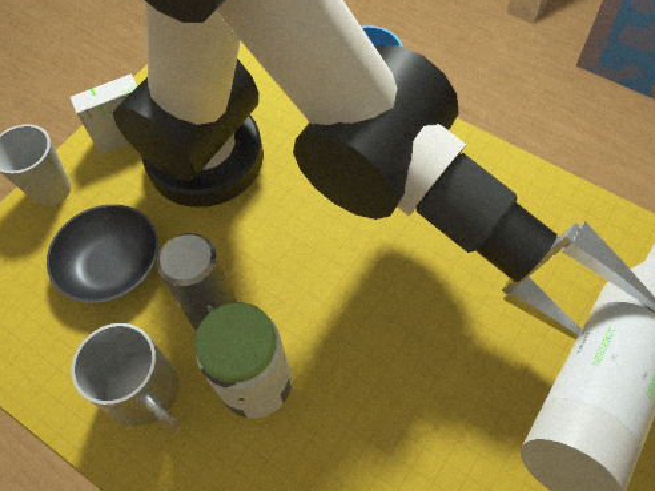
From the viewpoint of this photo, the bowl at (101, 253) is 72.9 cm away.
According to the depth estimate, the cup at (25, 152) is 74.5 cm from the camera.
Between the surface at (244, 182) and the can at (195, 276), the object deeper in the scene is the surface at (244, 182).
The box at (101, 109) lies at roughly 74.2 cm from the camera.
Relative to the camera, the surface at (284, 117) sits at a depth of 81.5 cm.
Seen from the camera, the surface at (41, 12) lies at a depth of 214.7 cm.
